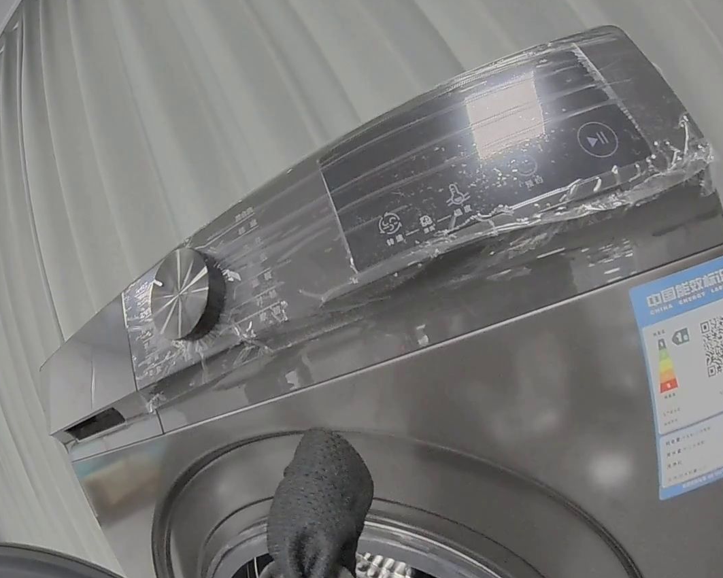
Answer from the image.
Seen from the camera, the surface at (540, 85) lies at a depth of 6.4 inches.
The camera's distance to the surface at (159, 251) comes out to 30.3 inches.
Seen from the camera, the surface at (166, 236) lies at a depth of 31.1 inches.
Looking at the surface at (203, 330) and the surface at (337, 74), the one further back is the surface at (337, 74).
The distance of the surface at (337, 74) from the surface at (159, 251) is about 21.6 inches.
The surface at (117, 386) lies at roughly 9.2 inches from the camera.
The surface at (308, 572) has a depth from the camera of 2.3 inches.
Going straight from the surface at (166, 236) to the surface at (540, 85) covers 33.0 inches.
